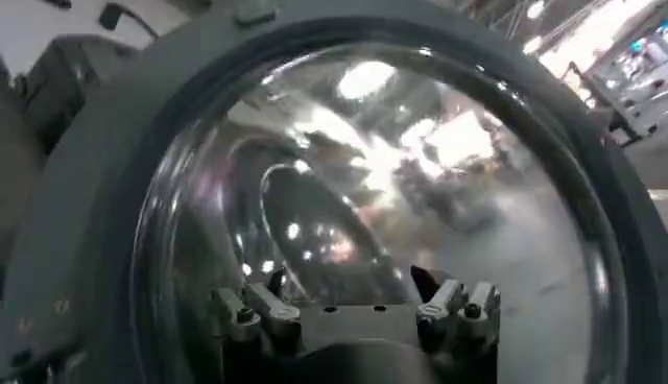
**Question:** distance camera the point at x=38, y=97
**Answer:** 418 mm

